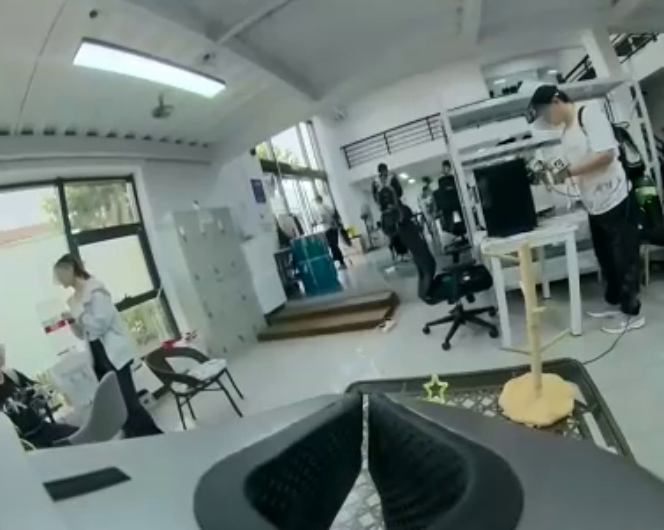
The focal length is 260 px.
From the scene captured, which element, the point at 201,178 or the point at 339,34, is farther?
the point at 201,178

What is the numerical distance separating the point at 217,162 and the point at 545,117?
396.7cm

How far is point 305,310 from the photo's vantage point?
3363 millimetres

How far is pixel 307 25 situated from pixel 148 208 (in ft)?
8.467

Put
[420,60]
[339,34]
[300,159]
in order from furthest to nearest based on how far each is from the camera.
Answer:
1. [300,159]
2. [420,60]
3. [339,34]

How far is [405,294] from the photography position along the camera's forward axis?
3115 mm

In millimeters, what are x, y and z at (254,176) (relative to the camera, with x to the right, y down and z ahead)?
(-1405, -1564, 4620)

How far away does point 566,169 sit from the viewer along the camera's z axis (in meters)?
1.156

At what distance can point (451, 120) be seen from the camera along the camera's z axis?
2.071 m

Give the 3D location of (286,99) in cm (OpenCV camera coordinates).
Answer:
(-60.9, -203.3, 299.4)

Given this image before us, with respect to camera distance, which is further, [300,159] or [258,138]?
[300,159]

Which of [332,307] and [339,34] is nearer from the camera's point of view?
[339,34]

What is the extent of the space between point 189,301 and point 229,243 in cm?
87.4

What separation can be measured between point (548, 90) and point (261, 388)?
9.988 feet

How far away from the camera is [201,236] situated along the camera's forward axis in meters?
2.959

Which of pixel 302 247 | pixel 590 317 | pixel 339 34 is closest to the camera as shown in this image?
pixel 590 317

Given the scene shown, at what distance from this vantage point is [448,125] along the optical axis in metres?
1.970

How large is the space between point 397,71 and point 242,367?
3603 millimetres

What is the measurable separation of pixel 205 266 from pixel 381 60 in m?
3.034

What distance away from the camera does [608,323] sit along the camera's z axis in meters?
1.203

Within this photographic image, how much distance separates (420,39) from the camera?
2175 mm

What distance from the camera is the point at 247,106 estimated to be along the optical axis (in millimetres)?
2893

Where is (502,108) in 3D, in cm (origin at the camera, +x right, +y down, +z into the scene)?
(149.4, -143.7, 188.0)
